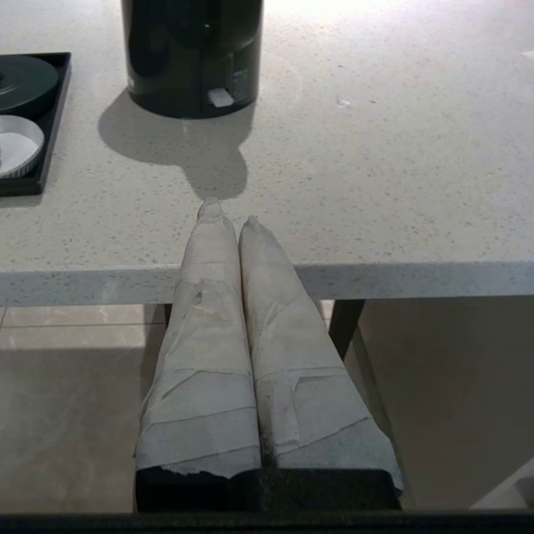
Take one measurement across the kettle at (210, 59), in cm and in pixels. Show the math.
Physical span ≈ 11.3 cm
Edges: (127, 59), (259, 59)
Span in pixels = 259 - 127 = 132 px
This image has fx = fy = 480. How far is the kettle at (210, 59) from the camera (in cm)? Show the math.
Distance = focal length · physical span / span in pixels = 480 · 11.3 / 132 = 41.1 cm
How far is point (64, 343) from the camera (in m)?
1.297
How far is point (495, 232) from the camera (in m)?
0.310
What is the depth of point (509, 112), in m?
0.411
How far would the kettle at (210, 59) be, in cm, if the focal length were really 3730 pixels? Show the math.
Distance = focal length · physical span / span in pixels = 3730 · 11.3 / 132 = 319.3 cm
